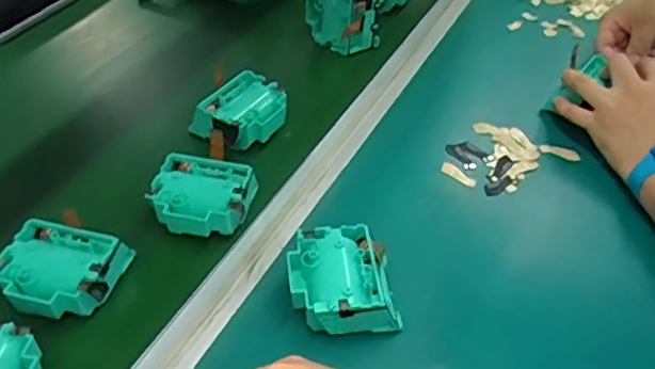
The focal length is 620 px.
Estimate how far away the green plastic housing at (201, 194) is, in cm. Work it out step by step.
Edges: (144, 195), (255, 194)
True size ≈ 9.2 cm
Size in pixels = √((255 - 144)² + (195 - 194)²) = 111 px
Depth = focal length · true size / size in pixels = 620 · 9.2 / 111 = 51.4 cm
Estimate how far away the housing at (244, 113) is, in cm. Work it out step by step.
Edges: (205, 98), (282, 125)
True size ≈ 8.0 cm
Size in pixels = √((282 - 205)² + (125 - 98)²) = 82 px
Depth = focal length · true size / size in pixels = 620 · 8.0 / 82 = 60.5 cm
